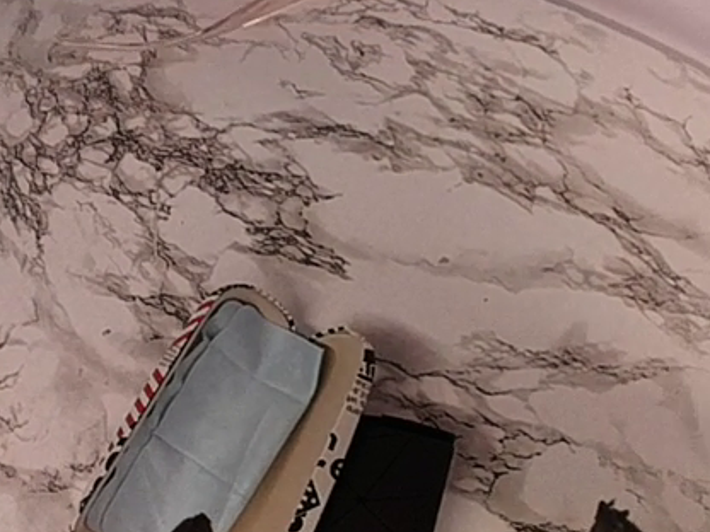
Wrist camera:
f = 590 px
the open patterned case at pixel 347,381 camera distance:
25.7 cm.
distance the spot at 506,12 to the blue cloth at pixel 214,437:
39.5 cm.
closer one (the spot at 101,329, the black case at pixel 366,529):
The black case at pixel 366,529.
